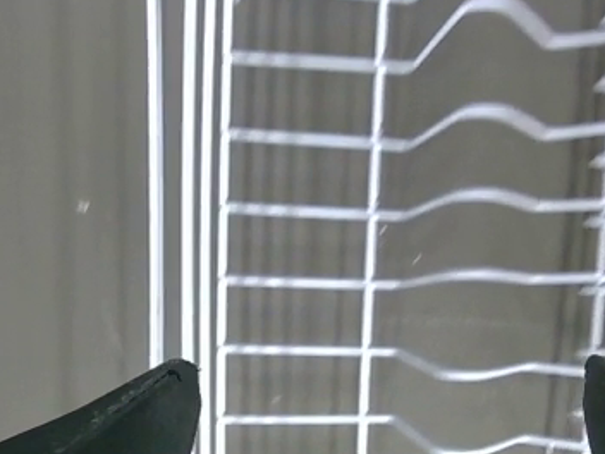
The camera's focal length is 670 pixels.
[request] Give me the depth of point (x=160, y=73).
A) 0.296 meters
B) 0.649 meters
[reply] A)
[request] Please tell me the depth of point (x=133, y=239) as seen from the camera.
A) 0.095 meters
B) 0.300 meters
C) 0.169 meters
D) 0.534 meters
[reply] B)
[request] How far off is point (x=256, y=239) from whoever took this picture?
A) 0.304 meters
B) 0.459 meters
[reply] A)
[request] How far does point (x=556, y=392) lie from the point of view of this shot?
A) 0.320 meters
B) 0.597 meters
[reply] A)
